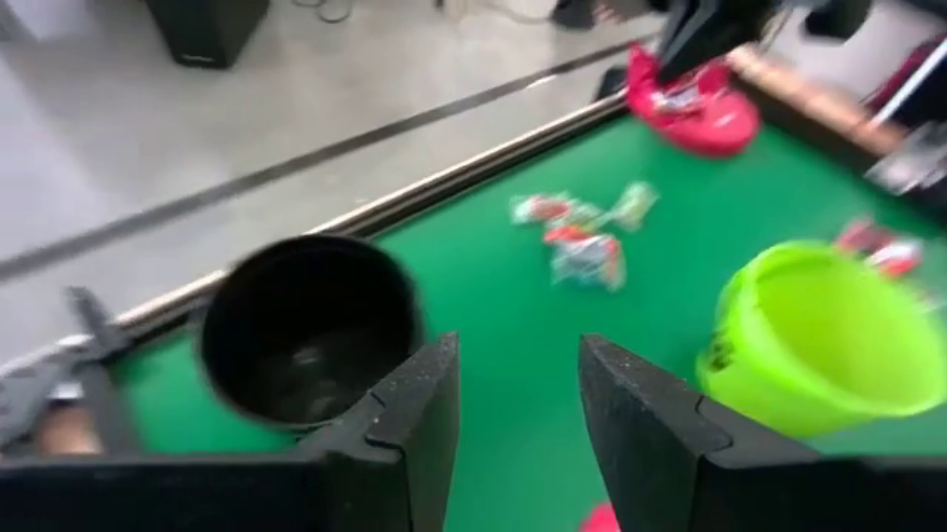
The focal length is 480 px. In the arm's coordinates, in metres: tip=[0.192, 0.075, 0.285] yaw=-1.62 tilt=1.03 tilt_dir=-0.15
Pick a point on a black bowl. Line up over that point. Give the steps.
Black bowl: at (311, 327)
Where the gripper would land: below the picture
Gap right in the picture ≈ -0.113 m
Gap up in the picture ≈ 0.166 m
Picture right, in the arm's axes = (cos(yaw), sin(yaw)) = (cos(-1.62), sin(-1.62)) = (-0.049, -0.999)
Picture up, in the arm's axes = (-sin(yaw), cos(yaw)) = (0.999, -0.049)
Move = gap right * picture right + gap up * picture up = -0.113 * (-0.049, -0.999) + 0.166 * (0.999, -0.049) = (0.171, 0.105) m
Goal = tip + move = (0.192, 0.075) + (0.171, 0.105) = (0.363, 0.180) m
Distance to move = sqrt(0.171^2 + 0.105^2) = 0.201 m
Lined up before moving (within 0.02 m)? 0.201 >= 0.02, so no
